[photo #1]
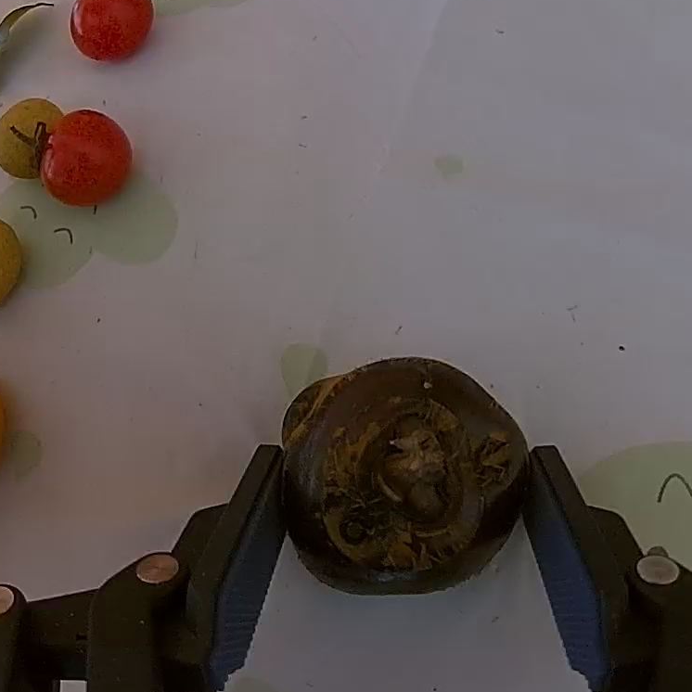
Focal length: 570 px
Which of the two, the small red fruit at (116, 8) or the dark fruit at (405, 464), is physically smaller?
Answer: The small red fruit
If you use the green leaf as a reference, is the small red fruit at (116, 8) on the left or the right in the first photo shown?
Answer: Right
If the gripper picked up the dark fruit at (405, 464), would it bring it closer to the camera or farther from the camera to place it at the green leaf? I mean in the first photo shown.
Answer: Farther
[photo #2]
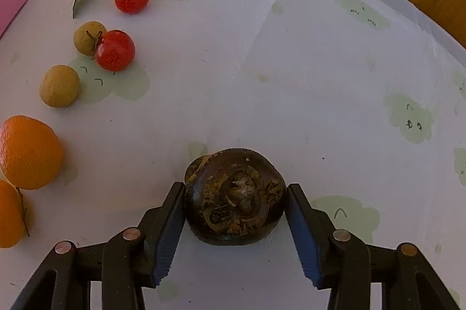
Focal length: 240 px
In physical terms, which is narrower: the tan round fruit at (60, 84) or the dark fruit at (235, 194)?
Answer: The tan round fruit
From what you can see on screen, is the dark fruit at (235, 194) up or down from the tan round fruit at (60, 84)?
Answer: Down
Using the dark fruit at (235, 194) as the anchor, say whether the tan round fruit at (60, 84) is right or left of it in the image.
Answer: Left
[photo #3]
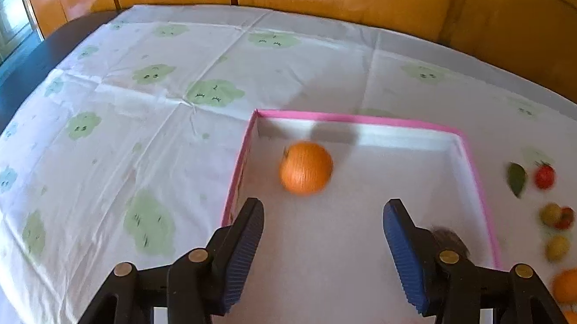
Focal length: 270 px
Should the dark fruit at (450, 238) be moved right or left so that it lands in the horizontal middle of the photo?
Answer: Left
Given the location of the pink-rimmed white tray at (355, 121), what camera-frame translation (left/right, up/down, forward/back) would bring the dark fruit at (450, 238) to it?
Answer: Left: 60 mm, up: 82 mm, forward: 66 mm
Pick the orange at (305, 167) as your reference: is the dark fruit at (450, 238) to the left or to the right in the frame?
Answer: Right
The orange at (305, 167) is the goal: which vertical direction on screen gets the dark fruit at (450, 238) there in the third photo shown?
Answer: Up
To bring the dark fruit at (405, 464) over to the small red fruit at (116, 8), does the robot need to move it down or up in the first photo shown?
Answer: Up
